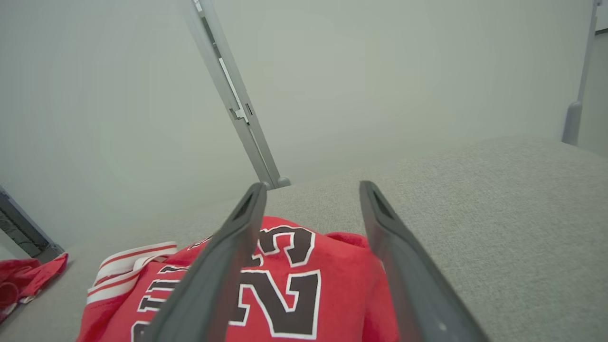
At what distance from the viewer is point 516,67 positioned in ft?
2.00

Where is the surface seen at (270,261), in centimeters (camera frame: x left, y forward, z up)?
(2.6, 19.5, -7.6)

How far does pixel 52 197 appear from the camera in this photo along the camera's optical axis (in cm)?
86.6

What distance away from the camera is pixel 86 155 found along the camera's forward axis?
2.568 ft

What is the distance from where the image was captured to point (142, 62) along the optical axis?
64.7 cm

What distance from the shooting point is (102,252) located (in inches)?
17.29

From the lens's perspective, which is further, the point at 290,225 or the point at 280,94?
the point at 280,94

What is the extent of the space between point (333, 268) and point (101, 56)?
84.9 centimetres

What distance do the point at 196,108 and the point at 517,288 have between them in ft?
2.51

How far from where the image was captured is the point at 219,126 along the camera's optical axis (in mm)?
721

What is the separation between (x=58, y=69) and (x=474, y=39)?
1161mm

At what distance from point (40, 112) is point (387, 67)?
107.5 cm

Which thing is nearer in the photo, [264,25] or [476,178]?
[476,178]

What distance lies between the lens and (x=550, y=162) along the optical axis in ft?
0.98

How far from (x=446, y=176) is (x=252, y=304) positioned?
0.998 feet

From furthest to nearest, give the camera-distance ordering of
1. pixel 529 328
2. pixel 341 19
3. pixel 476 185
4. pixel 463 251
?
pixel 341 19
pixel 476 185
pixel 463 251
pixel 529 328

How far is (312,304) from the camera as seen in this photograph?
161 mm

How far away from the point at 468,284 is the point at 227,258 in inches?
8.50

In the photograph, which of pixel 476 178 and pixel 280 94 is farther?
pixel 280 94

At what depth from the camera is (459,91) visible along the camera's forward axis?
0.65 metres

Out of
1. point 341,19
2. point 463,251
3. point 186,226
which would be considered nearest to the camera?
point 463,251

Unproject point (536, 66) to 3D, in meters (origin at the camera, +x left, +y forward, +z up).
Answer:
(-0.631, 0.606, 0.281)

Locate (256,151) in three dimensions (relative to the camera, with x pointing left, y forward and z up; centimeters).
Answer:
(14.8, 75.7, 6.0)
